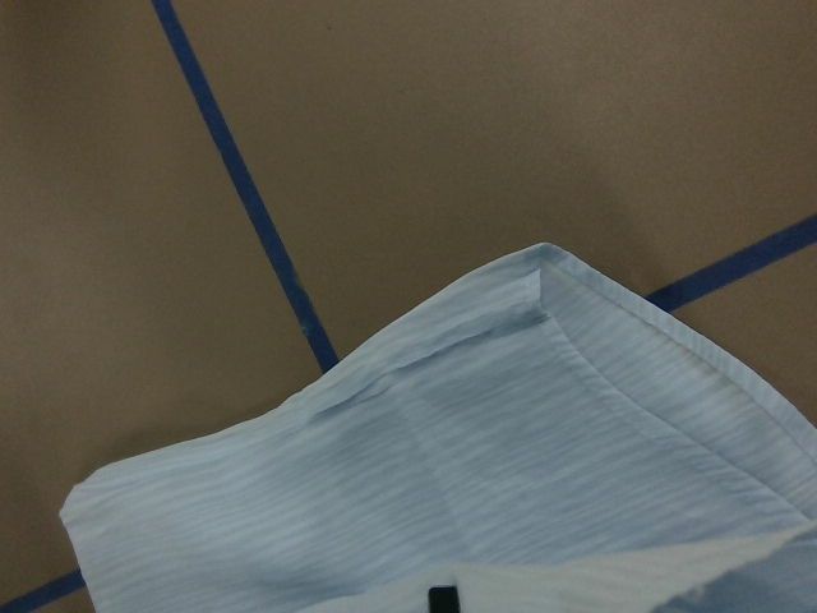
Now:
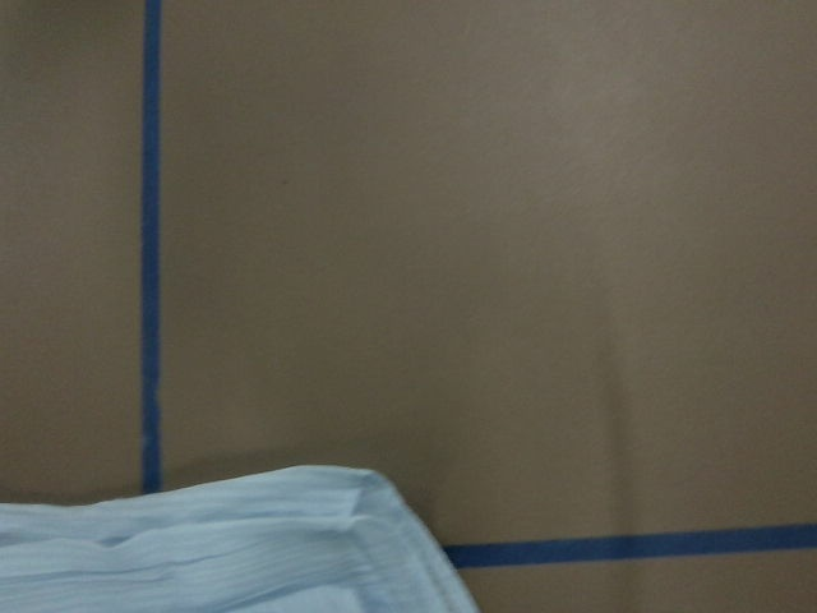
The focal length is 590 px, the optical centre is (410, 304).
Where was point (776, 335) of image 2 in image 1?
out of view
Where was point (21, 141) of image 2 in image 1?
[87, 98]
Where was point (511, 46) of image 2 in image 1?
out of view
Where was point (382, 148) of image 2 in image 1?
out of view
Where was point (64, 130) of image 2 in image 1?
[121, 67]
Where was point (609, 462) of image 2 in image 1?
out of view
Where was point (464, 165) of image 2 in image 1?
out of view
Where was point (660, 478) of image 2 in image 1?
out of view
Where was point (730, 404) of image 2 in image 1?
out of view
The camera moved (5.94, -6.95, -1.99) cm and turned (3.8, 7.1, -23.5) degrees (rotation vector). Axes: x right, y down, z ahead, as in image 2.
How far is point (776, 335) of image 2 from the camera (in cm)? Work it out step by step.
In image 1: out of view, so can't triangulate
Depth by eye ≈ 27.2 cm
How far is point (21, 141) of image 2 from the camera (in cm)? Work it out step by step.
In image 1: (87, 98)
Lens distortion: small
Corrected for the turn = (87, 98) rotated by (-3.8, -7.1, 23.5) degrees = (107, -2)
Shift in y = -2 − 141 = -143 px
Pixels from centre = -2 − 304 = -306 px
Depth = (focal length × move down − pixels from centre × move ahead) ÷ shift = (590 × (-6.95) − (-306) × (-1.99)) ÷ (-143) = (-4100.5 − 608.94) ÷ (-143) = -4709.44 ÷ (-143) = 32.9 cm
